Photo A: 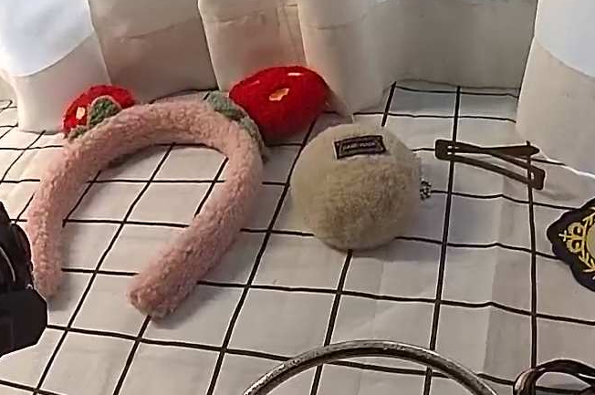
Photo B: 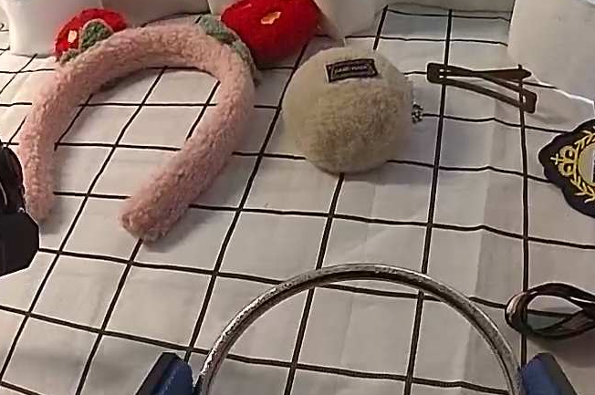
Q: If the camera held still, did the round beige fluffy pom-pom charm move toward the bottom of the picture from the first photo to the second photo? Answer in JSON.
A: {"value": "no"}
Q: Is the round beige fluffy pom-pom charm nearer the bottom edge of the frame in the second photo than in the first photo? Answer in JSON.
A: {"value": "no"}
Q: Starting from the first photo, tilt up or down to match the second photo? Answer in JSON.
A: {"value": "down"}
